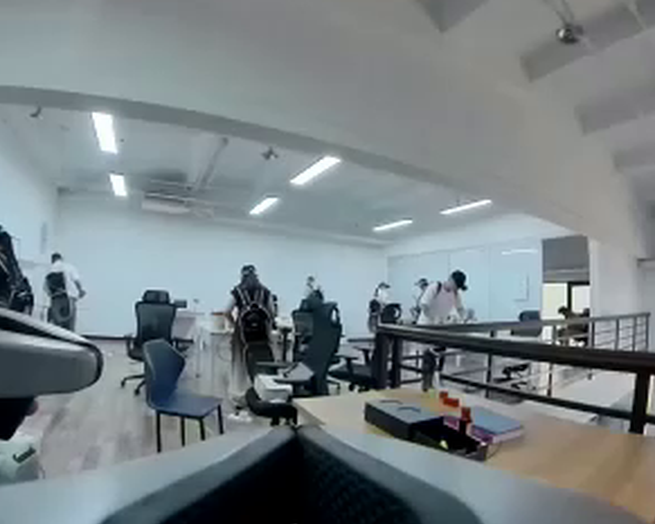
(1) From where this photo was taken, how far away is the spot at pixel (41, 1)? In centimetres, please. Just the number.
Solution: 124.6
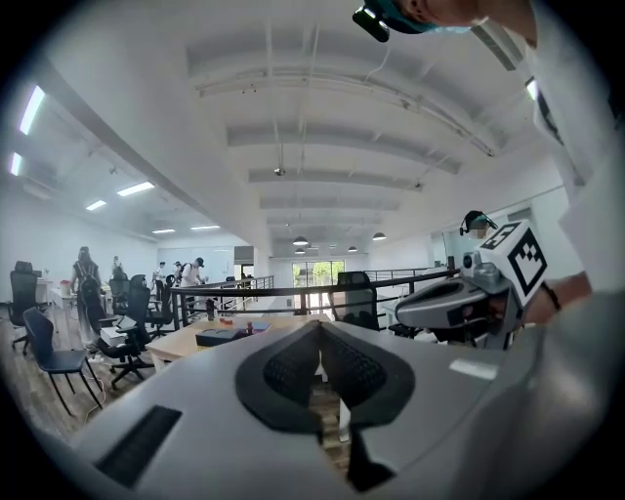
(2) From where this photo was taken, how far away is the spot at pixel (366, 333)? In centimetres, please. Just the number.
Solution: 8.1
